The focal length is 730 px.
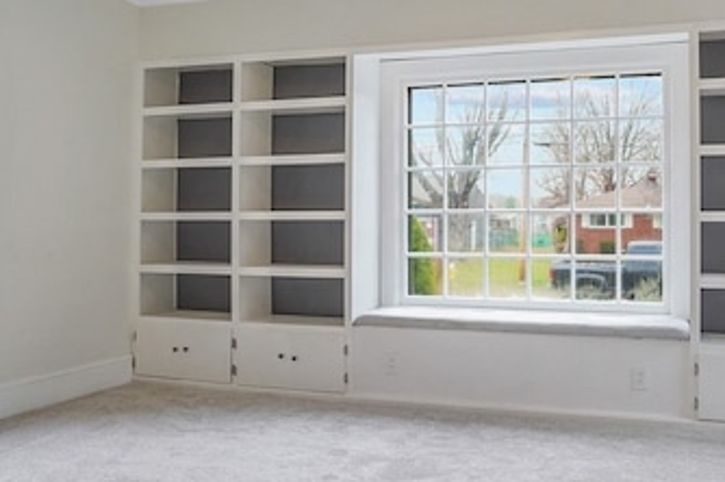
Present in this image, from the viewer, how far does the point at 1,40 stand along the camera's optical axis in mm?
4265

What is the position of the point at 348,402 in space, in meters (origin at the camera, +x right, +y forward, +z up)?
(-0.07, 4.42, -0.95)

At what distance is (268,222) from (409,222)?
96cm

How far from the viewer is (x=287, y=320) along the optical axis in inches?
194

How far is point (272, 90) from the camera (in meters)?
5.13

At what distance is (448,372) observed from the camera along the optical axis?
168 inches

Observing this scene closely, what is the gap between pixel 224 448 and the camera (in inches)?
142

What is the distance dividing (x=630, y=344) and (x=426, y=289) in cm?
149

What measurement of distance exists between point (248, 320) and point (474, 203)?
163 cm

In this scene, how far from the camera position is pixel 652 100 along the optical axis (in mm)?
4269

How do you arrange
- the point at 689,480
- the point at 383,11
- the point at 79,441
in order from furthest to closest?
the point at 383,11 > the point at 79,441 > the point at 689,480

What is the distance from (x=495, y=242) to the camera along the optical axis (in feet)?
15.4

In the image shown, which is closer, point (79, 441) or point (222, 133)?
point (79, 441)

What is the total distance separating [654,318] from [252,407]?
2380 millimetres

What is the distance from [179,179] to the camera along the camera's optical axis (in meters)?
5.43

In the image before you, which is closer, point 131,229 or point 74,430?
point 74,430

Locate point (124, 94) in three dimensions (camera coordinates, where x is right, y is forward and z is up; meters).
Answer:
(-1.54, 5.10, 0.97)

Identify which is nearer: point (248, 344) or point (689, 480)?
point (689, 480)

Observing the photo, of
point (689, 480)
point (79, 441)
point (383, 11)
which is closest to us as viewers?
point (689, 480)

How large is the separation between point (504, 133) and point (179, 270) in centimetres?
228

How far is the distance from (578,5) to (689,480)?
2.59 m

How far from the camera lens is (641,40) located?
3972mm

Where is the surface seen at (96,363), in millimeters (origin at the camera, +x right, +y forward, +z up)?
(-1628, 4908, -760)
